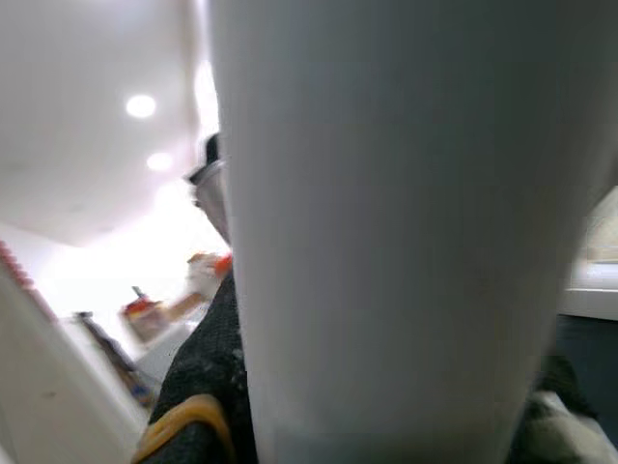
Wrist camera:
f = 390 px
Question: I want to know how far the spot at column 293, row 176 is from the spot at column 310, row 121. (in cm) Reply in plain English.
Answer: The real-world distance between the spot at column 293, row 176 and the spot at column 310, row 121 is approximately 0.7 centimeters.

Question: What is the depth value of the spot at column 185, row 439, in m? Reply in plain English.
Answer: Along the camera's viewing axis, the spot at column 185, row 439 is 0.063 meters out.

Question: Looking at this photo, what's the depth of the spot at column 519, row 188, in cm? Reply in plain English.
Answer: The camera sees the spot at column 519, row 188 at a depth of 4.3 centimeters.

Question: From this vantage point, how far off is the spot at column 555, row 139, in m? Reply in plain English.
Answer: In this image, the depth of the spot at column 555, row 139 is roughly 0.042 meters.

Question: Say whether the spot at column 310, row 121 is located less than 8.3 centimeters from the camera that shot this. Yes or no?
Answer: yes

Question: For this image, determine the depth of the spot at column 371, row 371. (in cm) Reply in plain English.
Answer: The spot at column 371, row 371 is at a depth of 5.0 centimeters.

